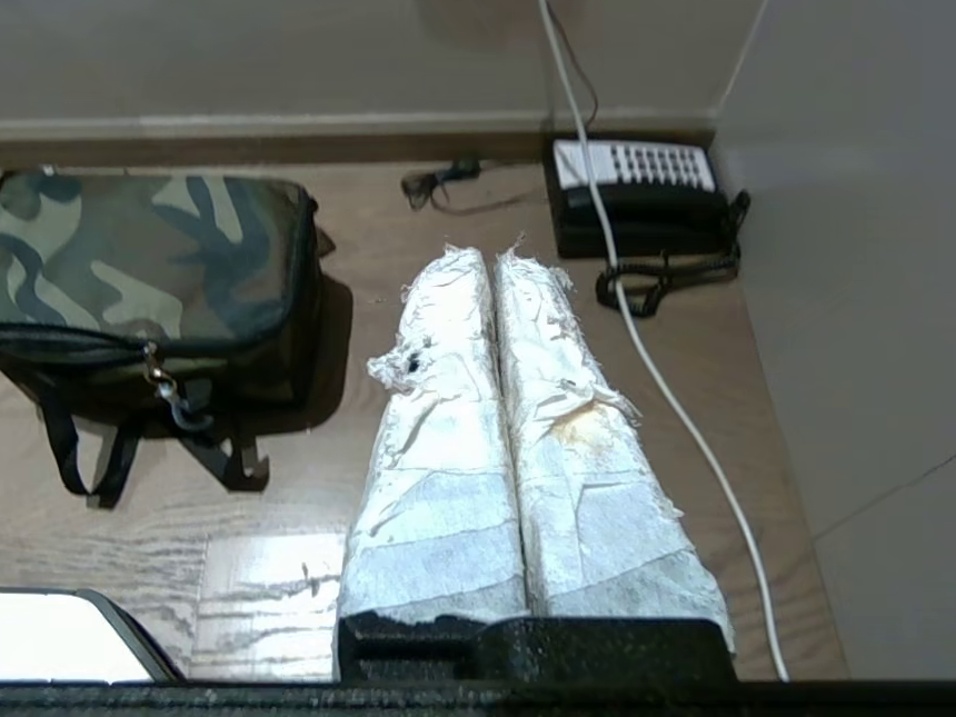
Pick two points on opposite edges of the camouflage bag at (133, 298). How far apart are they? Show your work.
Actual size ≈ 30.0 cm
Edge pixels: (131, 463), (136, 176)
Size in the image = √((136 − 131)² + (463 − 176)²) = 287 px
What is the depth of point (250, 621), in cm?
68.2
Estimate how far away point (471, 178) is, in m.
0.959
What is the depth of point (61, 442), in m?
0.671
